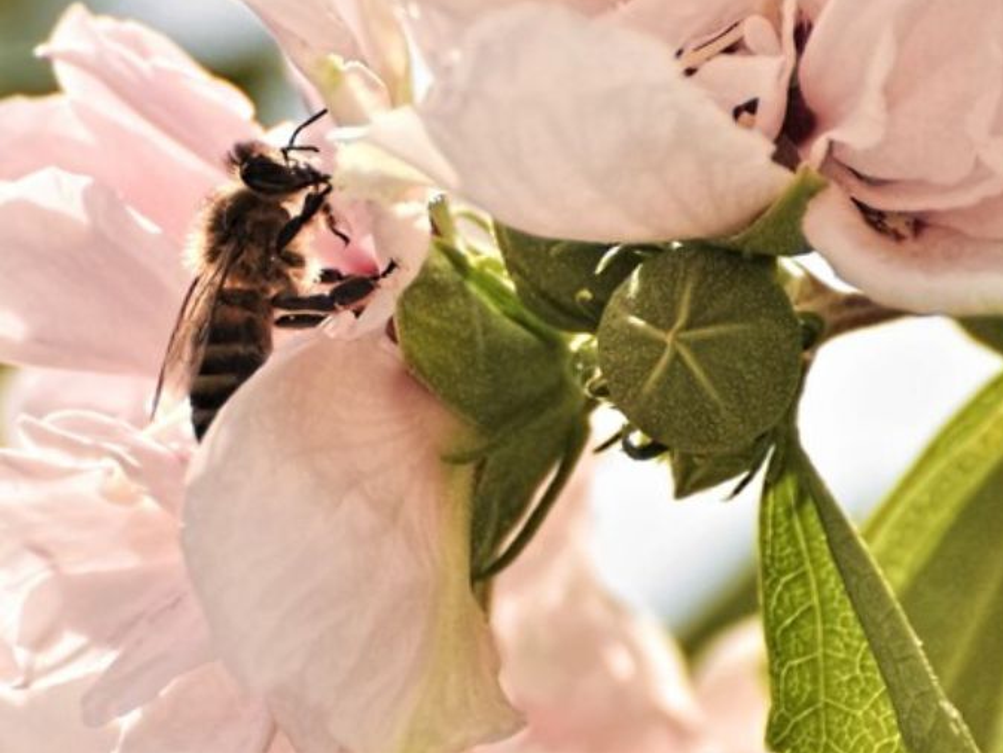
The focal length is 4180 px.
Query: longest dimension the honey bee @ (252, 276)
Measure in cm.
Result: 1.6 cm or so.
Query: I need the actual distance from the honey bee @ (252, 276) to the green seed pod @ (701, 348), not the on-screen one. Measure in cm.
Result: ~2.8 cm
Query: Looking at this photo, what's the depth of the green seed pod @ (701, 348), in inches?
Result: 6.5 in, roughly.
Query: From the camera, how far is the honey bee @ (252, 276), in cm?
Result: Close to 18.5 cm.
